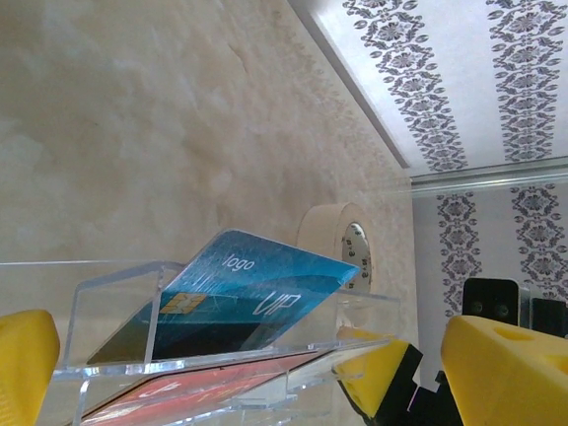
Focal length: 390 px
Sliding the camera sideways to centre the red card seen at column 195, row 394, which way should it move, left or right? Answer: left
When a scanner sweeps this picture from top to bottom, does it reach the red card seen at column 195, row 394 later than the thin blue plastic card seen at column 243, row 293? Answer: yes
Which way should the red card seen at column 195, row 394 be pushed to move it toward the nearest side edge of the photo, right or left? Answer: left
